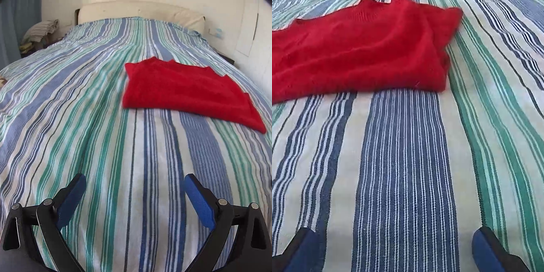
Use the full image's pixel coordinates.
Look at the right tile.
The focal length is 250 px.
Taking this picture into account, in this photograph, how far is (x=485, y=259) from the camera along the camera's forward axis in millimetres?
86

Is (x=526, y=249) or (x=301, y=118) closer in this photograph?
(x=526, y=249)

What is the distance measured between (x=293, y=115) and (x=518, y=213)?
17.9cm

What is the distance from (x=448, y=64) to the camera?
0.21 m

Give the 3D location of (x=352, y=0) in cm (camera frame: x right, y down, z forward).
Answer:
(-11.0, -28.9, 45.6)

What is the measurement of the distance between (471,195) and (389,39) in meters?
0.18

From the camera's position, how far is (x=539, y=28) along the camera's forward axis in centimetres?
25.2

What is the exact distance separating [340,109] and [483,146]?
0.357 ft

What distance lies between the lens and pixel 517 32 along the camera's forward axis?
9.82 inches

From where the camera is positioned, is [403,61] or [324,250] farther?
[403,61]

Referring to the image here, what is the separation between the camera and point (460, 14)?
285 millimetres

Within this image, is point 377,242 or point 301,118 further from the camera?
point 301,118

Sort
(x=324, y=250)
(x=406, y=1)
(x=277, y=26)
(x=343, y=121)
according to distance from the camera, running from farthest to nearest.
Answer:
(x=277, y=26) → (x=406, y=1) → (x=343, y=121) → (x=324, y=250)

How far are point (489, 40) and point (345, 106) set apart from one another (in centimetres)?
16.4

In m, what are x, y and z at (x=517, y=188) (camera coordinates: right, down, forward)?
(0.056, 0.025, 0.116)

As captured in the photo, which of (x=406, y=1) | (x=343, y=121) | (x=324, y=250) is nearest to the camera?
(x=324, y=250)

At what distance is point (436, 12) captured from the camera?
11.42 inches

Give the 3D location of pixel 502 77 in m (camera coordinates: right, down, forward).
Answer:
(0.076, -0.048, 0.187)

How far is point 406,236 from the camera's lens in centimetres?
10.8

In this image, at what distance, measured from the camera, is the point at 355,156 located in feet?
0.49

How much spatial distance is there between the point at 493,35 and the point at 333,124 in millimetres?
195

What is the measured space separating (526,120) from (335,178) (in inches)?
4.95

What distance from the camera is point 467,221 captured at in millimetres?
108
